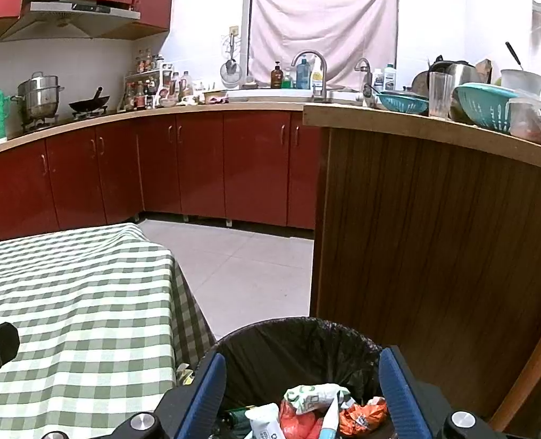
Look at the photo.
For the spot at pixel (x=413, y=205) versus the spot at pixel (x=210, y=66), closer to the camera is the spot at pixel (x=413, y=205).
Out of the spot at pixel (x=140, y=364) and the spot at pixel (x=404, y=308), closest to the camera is the spot at pixel (x=140, y=364).
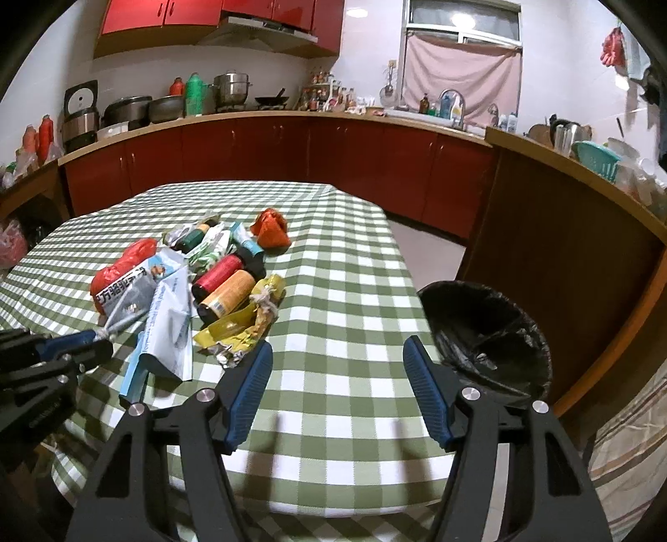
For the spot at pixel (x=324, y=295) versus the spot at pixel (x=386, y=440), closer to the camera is the spot at pixel (x=386, y=440).
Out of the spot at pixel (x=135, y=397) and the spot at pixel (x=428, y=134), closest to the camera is the spot at pixel (x=135, y=397).
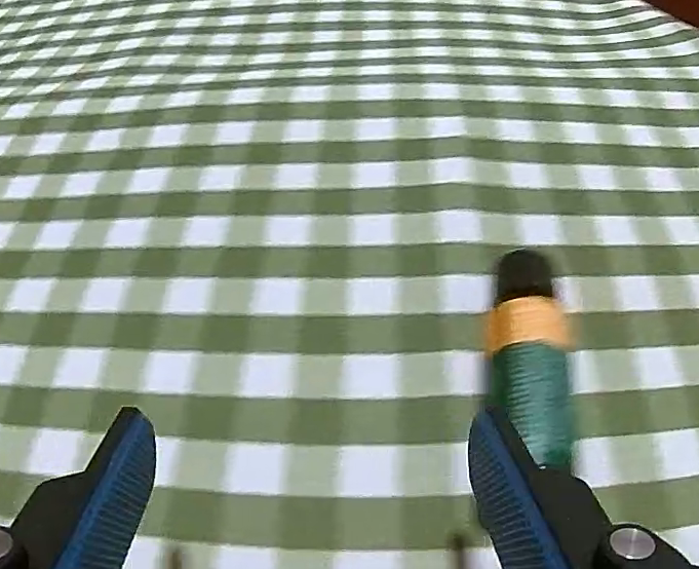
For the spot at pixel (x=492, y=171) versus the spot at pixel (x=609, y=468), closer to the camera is the spot at pixel (x=609, y=468).
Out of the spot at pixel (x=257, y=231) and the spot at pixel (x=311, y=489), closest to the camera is the spot at pixel (x=311, y=489).
